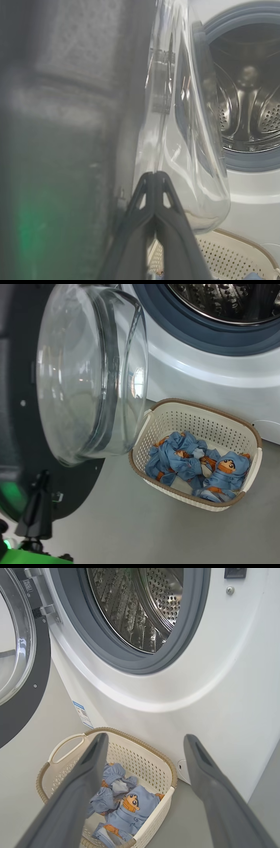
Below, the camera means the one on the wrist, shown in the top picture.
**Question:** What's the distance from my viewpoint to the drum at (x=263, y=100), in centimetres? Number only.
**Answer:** 45.9

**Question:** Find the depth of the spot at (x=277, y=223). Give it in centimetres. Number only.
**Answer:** 50.4

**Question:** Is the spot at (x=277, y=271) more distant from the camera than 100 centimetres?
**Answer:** no

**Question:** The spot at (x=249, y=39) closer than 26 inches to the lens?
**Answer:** yes

